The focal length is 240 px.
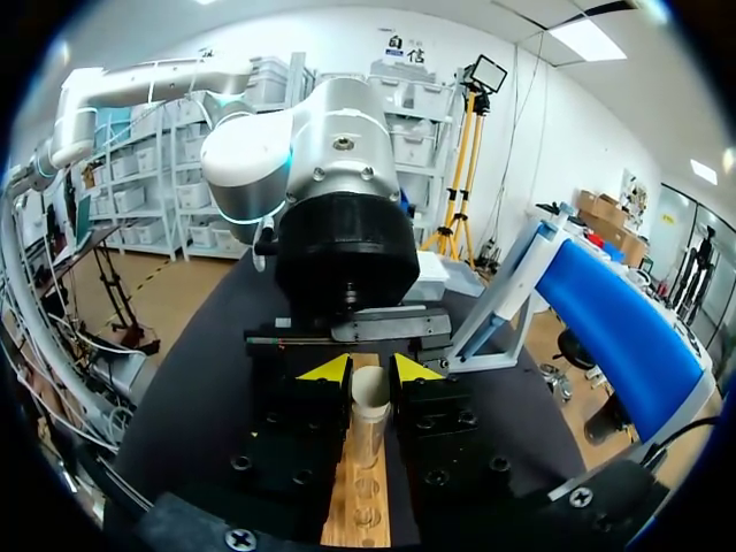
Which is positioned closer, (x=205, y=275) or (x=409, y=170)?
(x=409, y=170)

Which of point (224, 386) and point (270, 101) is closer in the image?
point (224, 386)

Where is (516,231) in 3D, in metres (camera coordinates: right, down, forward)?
(1.684, -0.439, 2.465)

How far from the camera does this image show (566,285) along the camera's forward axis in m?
0.187

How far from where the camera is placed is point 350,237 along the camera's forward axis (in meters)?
0.088

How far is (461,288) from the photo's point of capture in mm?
551

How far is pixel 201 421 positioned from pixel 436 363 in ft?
1.067

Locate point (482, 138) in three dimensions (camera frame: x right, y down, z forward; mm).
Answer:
(1077, -1287, 1969)

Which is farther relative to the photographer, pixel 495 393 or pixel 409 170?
pixel 409 170

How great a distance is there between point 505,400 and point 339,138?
0.422m

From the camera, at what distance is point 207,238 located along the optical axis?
1879 mm

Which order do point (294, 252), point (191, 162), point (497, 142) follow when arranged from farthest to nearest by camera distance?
point (497, 142), point (191, 162), point (294, 252)

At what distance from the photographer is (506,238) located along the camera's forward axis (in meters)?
2.502

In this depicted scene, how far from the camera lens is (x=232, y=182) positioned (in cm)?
19.8

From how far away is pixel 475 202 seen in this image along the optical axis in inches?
90.29

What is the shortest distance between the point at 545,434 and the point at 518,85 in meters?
2.877

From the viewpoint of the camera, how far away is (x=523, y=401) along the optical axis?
30.2cm

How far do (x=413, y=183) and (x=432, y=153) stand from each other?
0.358 m

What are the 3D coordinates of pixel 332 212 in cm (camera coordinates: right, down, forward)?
(-1.6, -2.2, 9.2)

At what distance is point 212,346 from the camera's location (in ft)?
1.133

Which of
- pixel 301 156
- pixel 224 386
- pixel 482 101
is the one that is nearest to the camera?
pixel 301 156

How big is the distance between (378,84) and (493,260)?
2.158 metres

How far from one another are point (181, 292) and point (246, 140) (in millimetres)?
2002
